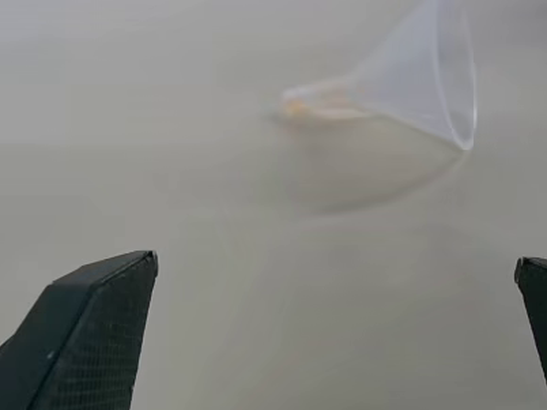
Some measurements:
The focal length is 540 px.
Estimate the camera's range to pixel <102, 331>. No need to be exact. Write numbers in words. -> Seventy-four millimetres
distance from camera to pixel <64, 300>? No need to be exact. Write numbers in words. -> Seventy-two millimetres
Depth reading at pixel <53, 341>? No need to be exact. Write numbers in words. -> Sixty-five millimetres
